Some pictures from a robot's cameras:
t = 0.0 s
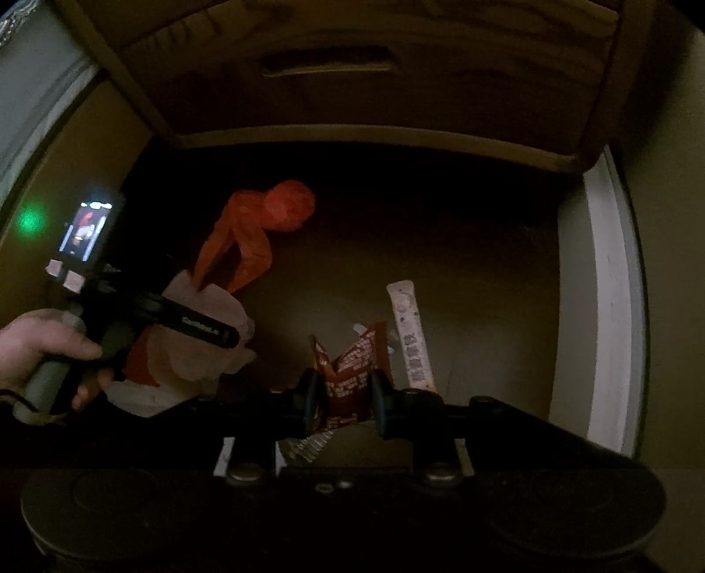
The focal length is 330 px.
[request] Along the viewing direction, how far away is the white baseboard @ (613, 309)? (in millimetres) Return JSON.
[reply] {"estimate_mm": 228}
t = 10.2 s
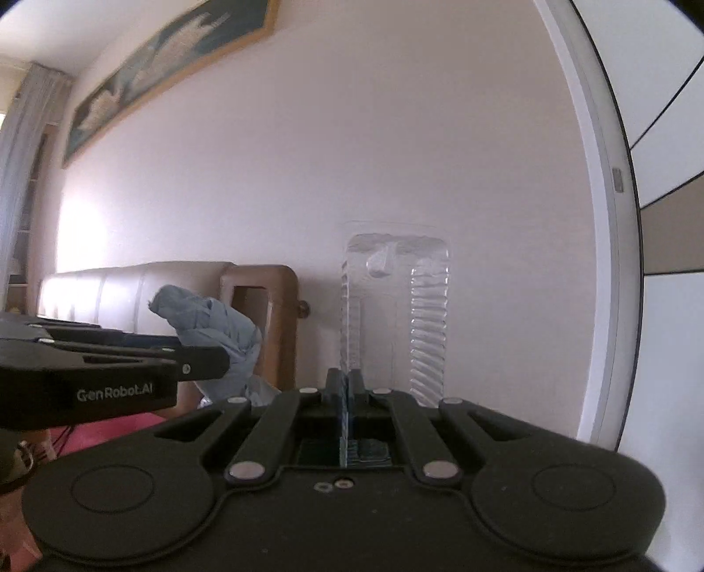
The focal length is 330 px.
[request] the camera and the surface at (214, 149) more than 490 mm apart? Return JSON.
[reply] {"estimate": true}
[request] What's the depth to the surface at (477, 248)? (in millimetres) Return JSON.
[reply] {"estimate_mm": 479}
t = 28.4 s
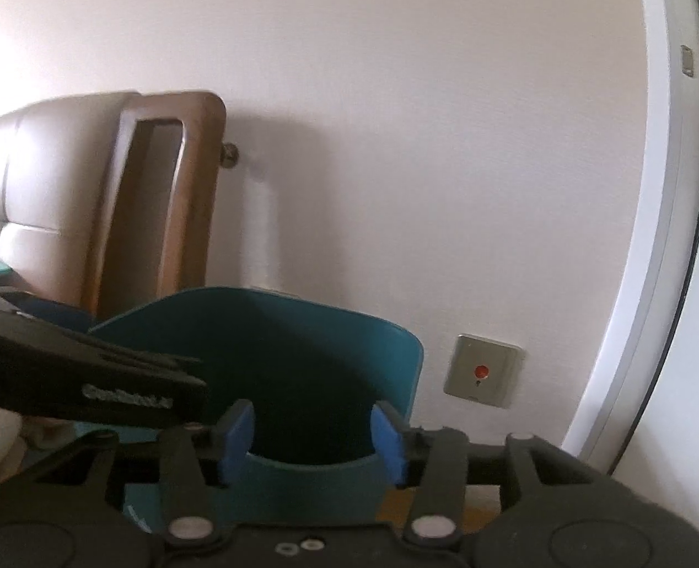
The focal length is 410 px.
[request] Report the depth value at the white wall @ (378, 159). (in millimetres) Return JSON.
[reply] {"estimate_mm": 466}
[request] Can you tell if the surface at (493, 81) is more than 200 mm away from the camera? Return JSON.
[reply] {"estimate": true}
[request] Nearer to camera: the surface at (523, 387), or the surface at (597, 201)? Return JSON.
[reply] {"estimate": "surface at (597, 201)"}
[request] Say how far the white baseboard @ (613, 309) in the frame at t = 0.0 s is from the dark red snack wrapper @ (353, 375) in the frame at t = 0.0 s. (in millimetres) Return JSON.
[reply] {"estimate_mm": 256}
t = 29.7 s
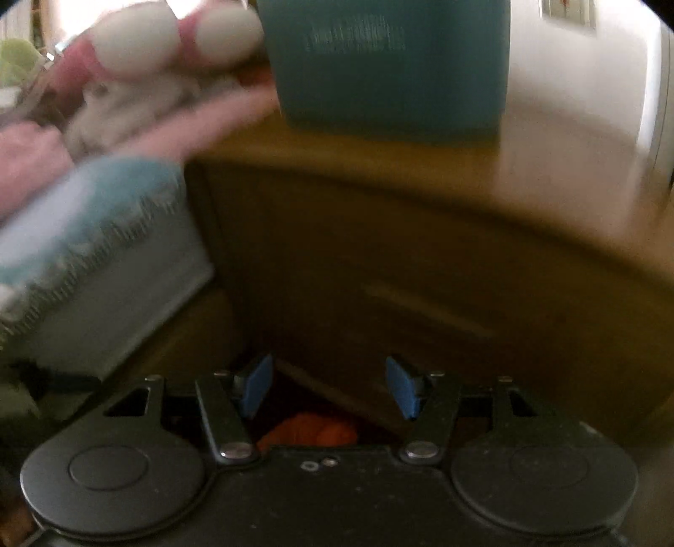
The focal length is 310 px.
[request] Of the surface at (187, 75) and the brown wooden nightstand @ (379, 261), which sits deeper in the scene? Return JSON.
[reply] {"estimate": "surface at (187, 75)"}
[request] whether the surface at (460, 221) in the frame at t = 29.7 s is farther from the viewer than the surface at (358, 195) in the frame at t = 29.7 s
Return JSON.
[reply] {"estimate": false}
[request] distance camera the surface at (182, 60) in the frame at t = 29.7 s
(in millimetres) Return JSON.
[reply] {"estimate_mm": 306}
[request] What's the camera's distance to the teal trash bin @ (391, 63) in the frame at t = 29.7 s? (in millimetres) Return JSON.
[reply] {"estimate_mm": 168}
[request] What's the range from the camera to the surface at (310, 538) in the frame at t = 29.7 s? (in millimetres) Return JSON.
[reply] {"estimate_mm": 36}
